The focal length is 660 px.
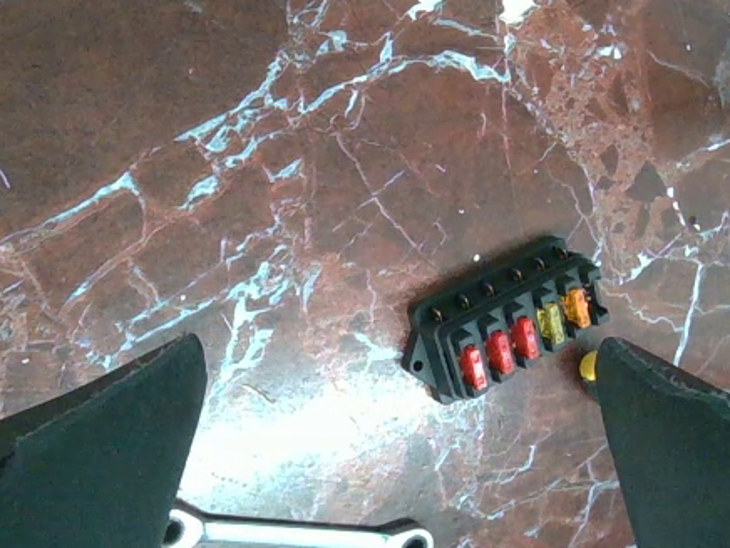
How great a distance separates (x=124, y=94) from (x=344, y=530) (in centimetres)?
20.9

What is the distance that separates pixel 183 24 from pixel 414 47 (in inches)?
3.89

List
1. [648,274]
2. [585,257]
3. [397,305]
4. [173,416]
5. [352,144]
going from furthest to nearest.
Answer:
1. [648,274]
2. [585,257]
3. [397,305]
4. [352,144]
5. [173,416]

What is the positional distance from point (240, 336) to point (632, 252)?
0.224 meters

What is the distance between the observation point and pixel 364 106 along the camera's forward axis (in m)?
0.281

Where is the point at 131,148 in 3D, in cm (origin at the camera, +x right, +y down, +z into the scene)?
(-8.5, -4.6, 24.4)

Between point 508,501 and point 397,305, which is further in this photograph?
point 508,501

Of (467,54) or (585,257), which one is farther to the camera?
(585,257)

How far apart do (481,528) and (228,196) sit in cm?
21.6

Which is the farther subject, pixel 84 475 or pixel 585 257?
pixel 585 257

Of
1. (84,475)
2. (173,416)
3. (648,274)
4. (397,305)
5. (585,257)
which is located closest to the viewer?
(84,475)

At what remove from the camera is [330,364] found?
29.1 centimetres

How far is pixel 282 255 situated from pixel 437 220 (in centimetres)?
7.7

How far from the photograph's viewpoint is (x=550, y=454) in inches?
14.03

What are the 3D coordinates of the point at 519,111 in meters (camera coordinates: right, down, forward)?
(0.076, -0.080, 0.316)

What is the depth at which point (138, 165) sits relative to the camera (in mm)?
246

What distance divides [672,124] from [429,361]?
202 millimetres

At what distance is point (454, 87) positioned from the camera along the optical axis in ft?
0.979

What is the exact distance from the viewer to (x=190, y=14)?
0.246 meters

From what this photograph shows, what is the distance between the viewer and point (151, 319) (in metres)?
0.256

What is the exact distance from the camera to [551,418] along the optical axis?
353mm

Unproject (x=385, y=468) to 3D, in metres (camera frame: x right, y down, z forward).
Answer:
(0.010, 0.092, 0.312)

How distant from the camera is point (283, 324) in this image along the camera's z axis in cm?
27.9
